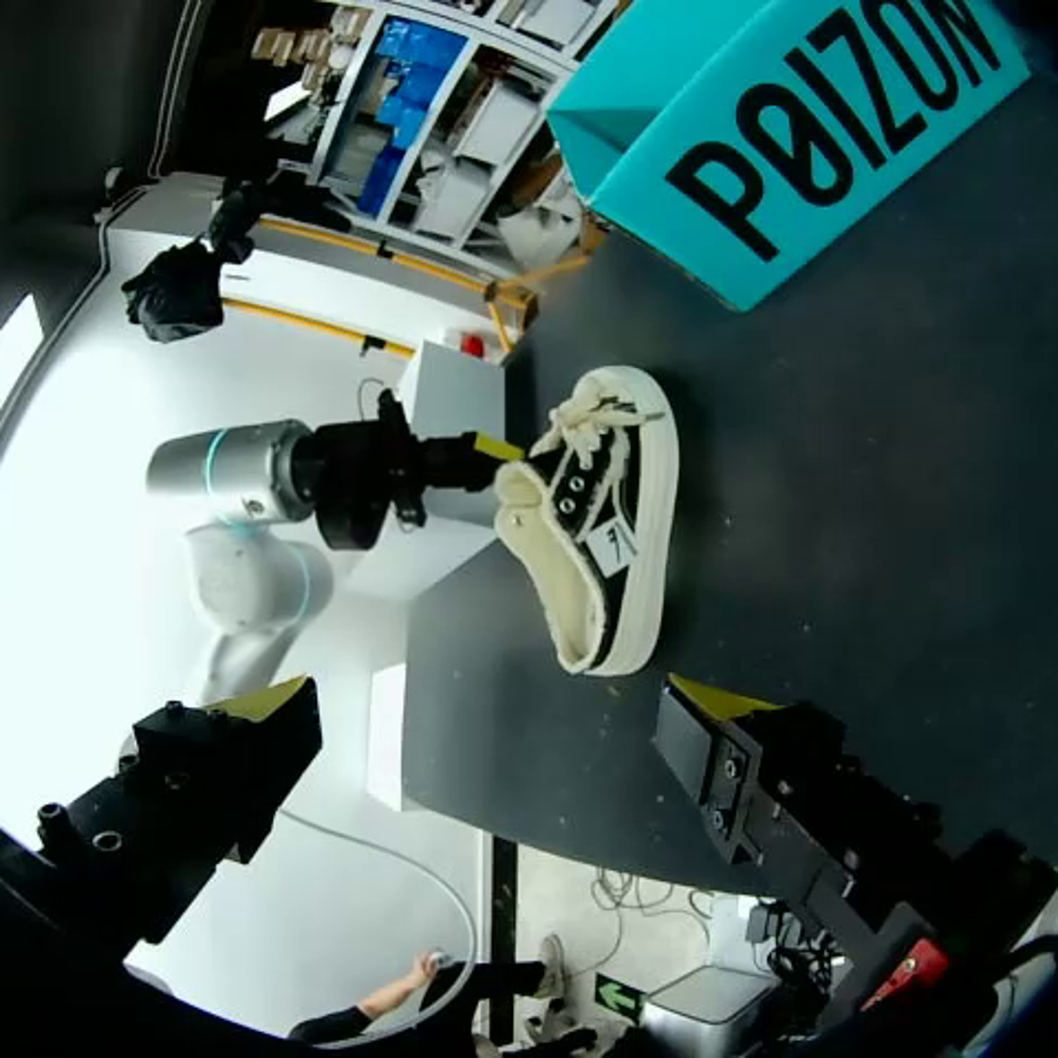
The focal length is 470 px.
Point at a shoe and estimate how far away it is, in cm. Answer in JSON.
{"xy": [585, 516], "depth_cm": 32.0}
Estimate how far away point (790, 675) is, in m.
0.217
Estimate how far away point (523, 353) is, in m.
0.668
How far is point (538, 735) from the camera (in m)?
0.424
